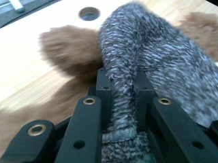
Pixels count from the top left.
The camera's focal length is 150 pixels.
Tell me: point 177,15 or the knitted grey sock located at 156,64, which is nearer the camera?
the knitted grey sock located at 156,64
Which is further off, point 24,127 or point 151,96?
point 151,96
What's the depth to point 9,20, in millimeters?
about 1265 millimetres
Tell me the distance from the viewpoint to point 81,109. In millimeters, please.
about 70 millimetres
